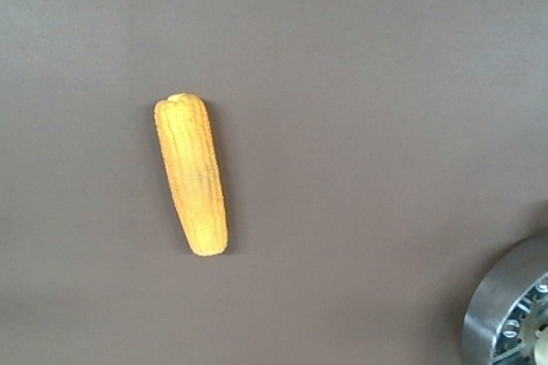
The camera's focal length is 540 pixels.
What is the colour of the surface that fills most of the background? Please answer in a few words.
Brownish grey
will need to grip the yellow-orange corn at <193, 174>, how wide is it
About 4.8 cm, judging by the image.
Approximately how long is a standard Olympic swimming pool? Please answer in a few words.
Fifty metres
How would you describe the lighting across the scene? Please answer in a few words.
Soft and fairly even
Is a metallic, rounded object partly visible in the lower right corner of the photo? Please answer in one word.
Yes
